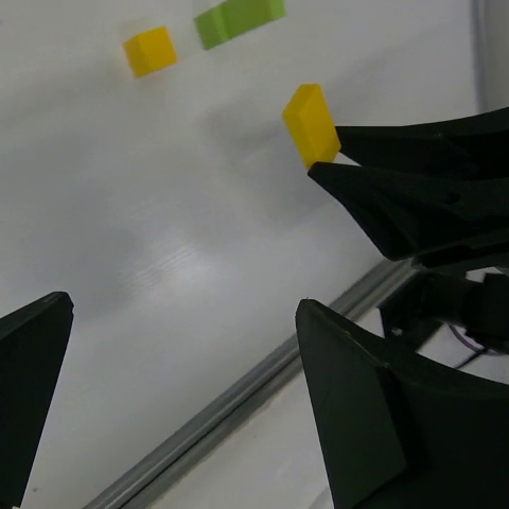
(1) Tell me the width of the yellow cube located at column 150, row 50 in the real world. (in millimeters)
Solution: 33 mm
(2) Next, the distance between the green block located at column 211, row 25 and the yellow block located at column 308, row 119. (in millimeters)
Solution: 140 mm
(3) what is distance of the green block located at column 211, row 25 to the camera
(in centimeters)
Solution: 31.6 cm
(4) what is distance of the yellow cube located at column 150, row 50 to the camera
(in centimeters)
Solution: 28.7 cm
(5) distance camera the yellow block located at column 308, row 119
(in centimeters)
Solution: 23.2 cm
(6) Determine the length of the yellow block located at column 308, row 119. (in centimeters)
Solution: 4.5 cm
